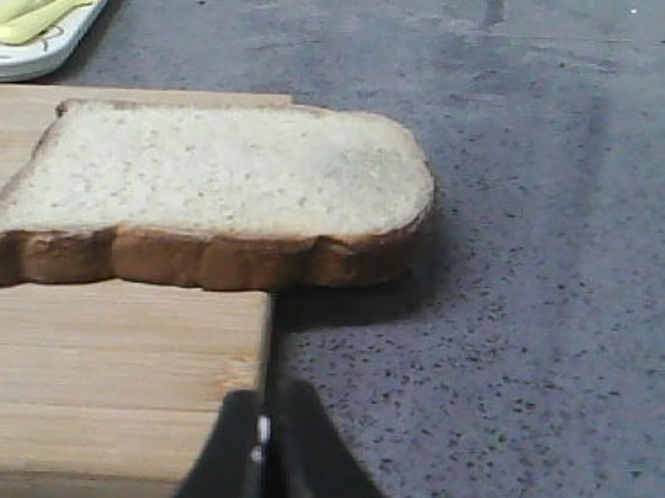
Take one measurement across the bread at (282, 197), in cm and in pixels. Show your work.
True span ≈ 13.4 cm
Opposite edges: (1, 193), (435, 200)
Apparent span = √((435 - 1)² + (200 - 193)²) = 434 px
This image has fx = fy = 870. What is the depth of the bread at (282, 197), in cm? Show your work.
Distance = focal length · true span / apparent span = 870 · 13.4 / 434 = 26.9 cm
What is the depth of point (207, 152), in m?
0.299
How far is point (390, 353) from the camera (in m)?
0.253
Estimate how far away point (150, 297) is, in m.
0.250
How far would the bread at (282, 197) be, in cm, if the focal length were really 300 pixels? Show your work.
Distance = focal length · true span / apparent span = 300 · 13.4 / 434 = 9.3 cm
